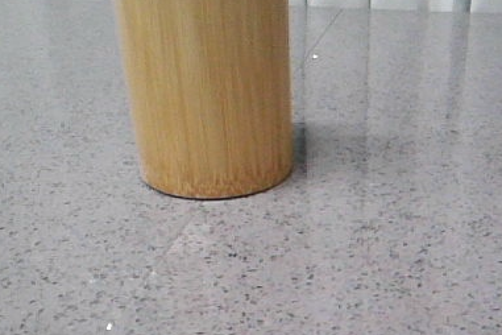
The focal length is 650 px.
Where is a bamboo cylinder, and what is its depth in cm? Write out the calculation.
Position in the image: (202, 24)
Endpoints: (126, 81), (288, 75)
Apparent span = sqrt((288 - 126)**2 + (81 - 75)**2) = 162 px
Real span ~ 7.6 cm
Depth = focal length * real span / apparent span = 650 * 7.6 / 162 = 30.5 cm
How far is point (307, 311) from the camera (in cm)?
24.4
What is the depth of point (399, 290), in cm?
25.6
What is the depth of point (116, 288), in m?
0.257
